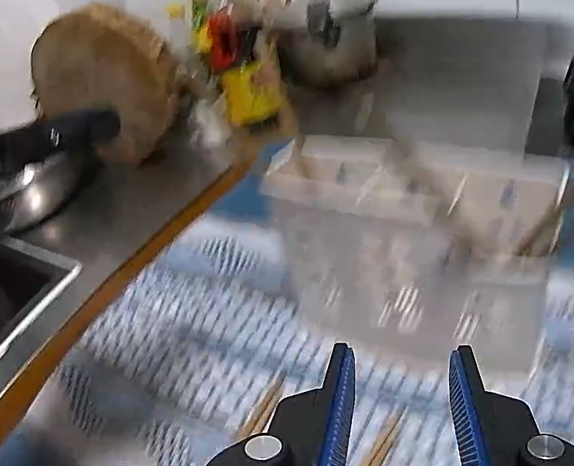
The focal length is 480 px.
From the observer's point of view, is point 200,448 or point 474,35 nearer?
point 200,448

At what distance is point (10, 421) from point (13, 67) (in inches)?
31.29

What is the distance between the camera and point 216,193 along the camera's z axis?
2.243 ft

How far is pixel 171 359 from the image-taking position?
402 millimetres

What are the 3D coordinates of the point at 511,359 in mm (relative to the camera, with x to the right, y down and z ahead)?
(147, 85, 283)

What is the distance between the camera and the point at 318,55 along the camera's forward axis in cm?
90.6

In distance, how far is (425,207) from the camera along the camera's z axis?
244 millimetres

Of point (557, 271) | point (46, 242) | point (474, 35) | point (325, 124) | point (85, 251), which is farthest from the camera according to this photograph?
point (474, 35)

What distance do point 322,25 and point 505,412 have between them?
78.3cm

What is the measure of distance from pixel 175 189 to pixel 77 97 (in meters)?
0.314

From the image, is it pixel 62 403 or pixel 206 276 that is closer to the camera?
pixel 62 403

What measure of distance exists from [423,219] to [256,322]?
0.214 m

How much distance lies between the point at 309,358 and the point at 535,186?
0.705ft

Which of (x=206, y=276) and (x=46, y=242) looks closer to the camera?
(x=206, y=276)

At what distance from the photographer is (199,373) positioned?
38.4cm

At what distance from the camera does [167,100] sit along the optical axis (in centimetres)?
75.0

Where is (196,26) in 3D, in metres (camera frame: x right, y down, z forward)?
(-0.200, -0.410, 0.890)

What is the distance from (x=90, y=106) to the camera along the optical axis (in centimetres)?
82.1

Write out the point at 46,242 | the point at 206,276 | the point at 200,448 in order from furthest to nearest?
the point at 46,242
the point at 206,276
the point at 200,448

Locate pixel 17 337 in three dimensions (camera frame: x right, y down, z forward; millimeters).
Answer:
(-346, 124, 518)

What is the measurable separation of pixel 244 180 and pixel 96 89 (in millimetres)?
372

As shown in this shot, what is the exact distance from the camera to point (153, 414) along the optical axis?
360 mm

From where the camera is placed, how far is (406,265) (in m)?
0.278
